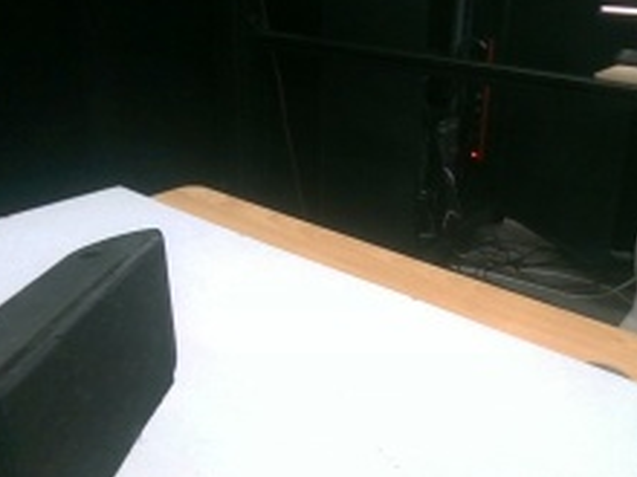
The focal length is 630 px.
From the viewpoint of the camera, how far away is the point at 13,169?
118.6 cm

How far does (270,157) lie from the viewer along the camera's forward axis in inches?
60.73

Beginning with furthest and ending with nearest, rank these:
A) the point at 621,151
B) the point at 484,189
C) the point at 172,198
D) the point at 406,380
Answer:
the point at 484,189, the point at 621,151, the point at 172,198, the point at 406,380

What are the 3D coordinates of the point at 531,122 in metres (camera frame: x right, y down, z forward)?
(0.686, -0.373, 1.949)

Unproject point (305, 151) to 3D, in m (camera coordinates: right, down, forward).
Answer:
(-0.027, -0.216, 1.569)

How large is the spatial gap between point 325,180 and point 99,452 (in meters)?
1.52

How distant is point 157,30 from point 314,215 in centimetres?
57.6

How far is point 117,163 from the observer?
1338mm

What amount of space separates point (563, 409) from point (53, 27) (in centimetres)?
111.7

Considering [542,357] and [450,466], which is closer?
[450,466]

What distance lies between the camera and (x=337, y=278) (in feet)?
1.78

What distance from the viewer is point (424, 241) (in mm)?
2009

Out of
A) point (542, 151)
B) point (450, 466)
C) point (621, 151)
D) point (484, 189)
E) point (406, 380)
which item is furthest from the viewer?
point (484, 189)

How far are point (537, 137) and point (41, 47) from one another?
1.42 metres

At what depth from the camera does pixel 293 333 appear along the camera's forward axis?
464mm

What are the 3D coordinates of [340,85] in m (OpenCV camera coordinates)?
(0.056, -0.371, 1.513)

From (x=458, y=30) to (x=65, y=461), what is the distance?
7.003 ft

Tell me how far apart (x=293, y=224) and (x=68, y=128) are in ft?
2.39

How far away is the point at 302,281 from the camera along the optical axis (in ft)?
1.76

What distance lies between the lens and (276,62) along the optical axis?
1466 millimetres

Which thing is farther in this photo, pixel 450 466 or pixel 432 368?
pixel 432 368

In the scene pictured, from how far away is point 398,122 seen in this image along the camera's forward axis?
1597mm

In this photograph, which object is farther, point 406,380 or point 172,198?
point 172,198
